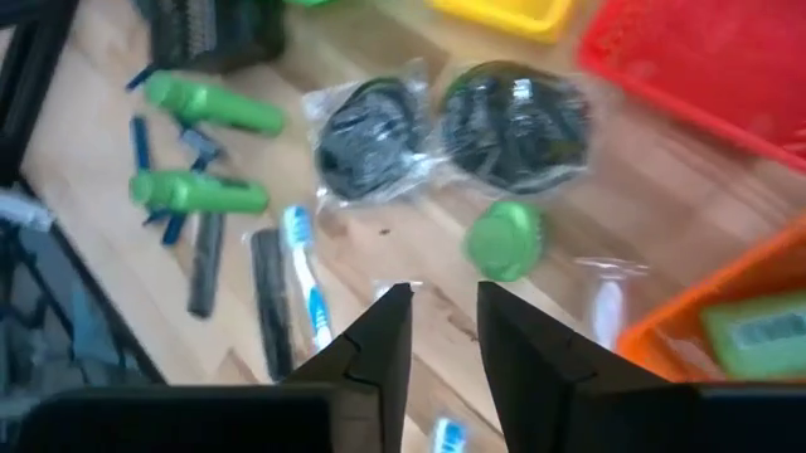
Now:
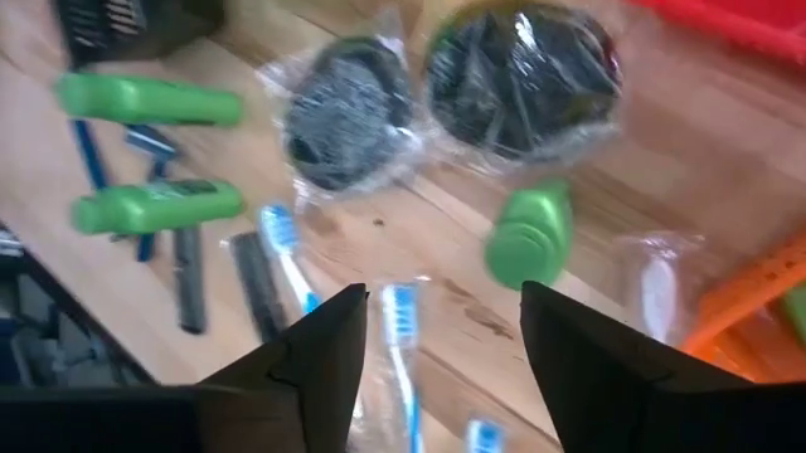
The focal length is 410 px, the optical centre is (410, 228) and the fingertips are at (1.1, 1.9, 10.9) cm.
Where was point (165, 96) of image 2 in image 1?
[227, 103]
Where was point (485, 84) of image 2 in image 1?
[485, 127]
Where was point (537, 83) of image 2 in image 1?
[526, 130]
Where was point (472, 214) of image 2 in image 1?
[464, 232]
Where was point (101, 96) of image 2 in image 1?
[180, 95]
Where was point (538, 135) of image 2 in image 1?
[523, 171]
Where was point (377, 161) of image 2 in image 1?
[391, 179]
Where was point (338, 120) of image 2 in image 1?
[364, 141]
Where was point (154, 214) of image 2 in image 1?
[196, 197]
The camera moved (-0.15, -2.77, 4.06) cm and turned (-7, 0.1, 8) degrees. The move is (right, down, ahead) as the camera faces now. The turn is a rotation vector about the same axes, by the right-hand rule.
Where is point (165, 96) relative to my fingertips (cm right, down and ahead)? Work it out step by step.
Match in image 1: (227, 103)
Lens distortion: small
Corrected for the turn = (227, 103) rotated by (7, -0.1, -8) degrees = (198, 74)
Shift in x = 198 - 165 = 33 px
Pixels from centre = 198 - 410 = -212 px
Depth = (focal length * move right - pixels from centre * move ahead) / shift = (410 * (-0.15) - (-212) * 4.06) / 33 = (-61.5 - (-860.72)) / 33 = 799.22 / 33 = 24.2 cm
Right of the camera: about -14.6 cm
Down from the camera: about -7.9 cm
Offset = (right, down, depth) - fingertips = (-14.6, -7.9, 24.2) - (1.1, 1.9, 10.9) = (-15.7, -9.8, 13.3) cm
Would closing now pinch that exact spot? no
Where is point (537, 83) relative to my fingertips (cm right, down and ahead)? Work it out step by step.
Match in image 1: (526, 130)
Lens distortion: small
Corrected for the turn = (526, 130) rotated by (7, -0.1, -8) degrees = (511, 59)
Shift in x = 511 - 537 = -26 px
Pixels from centre = 511 - 410 = 101 px
Depth = (focal length * move right - pixels from centre * move ahead) / shift = (410 * (-0.15) - 101 * 4.06) / (-26) = (-61.5 - 410.06) / (-26) = -471.56 / (-26) = 18.1 cm
Right of the camera = (x - centre x) * depth / focal length = (537 - 410) * 18.1 / 410 = 5.6 cm
Down from the camera = (y - centre y) * depth / focal length = (83 - 228) * 18.1 / 410 = -6.4 cm
Offset = (right, down, depth) - fingertips = (5.6, -6.4, 18.1) - (1.1, 1.9, 10.9) = (4.5, -8.3, 7.2) cm
Would closing now pinch that exact spot? no
